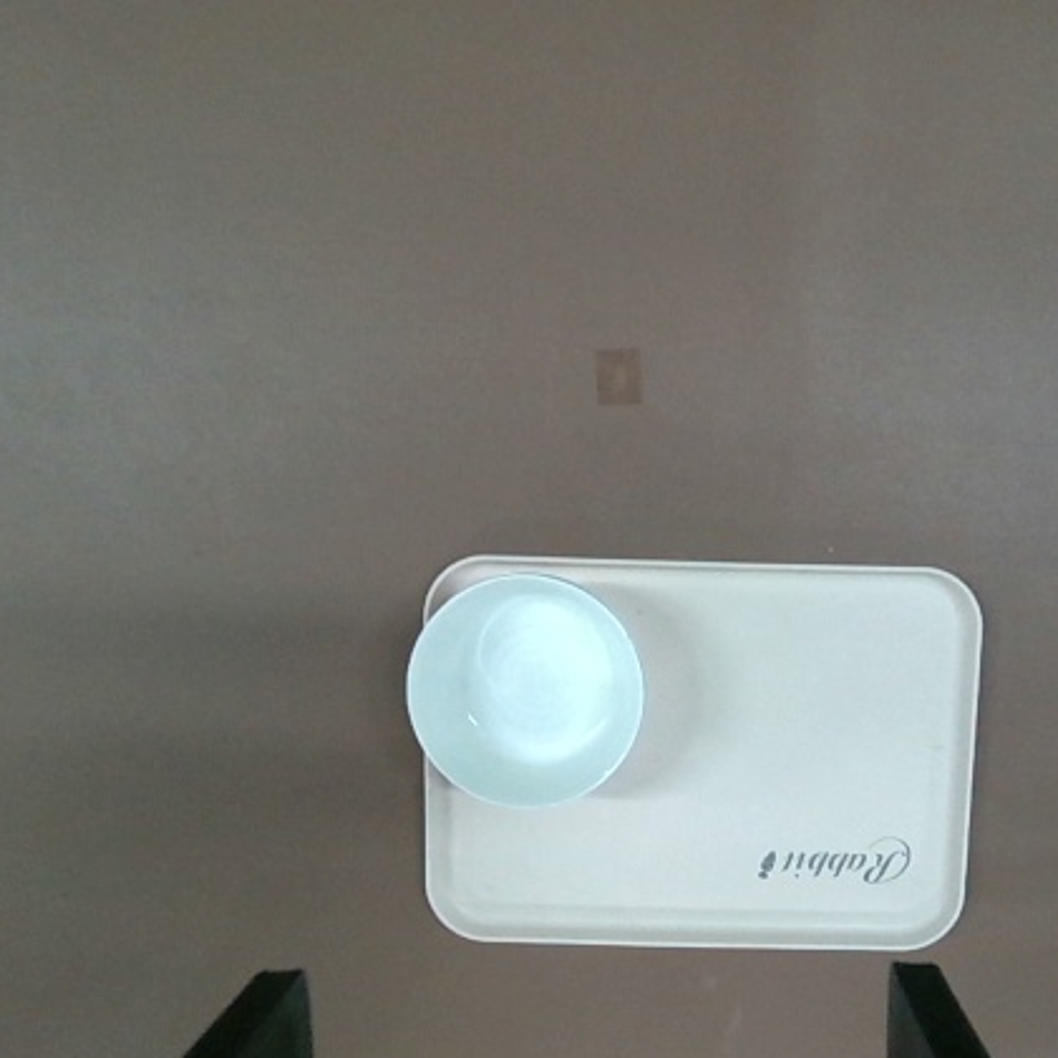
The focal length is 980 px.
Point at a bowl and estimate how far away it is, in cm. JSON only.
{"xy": [525, 691], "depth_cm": 53.1}
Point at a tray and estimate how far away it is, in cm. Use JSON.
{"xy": [784, 807], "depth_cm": 55.5}
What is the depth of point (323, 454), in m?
0.531
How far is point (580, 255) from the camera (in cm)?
51.9
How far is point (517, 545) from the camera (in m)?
0.537
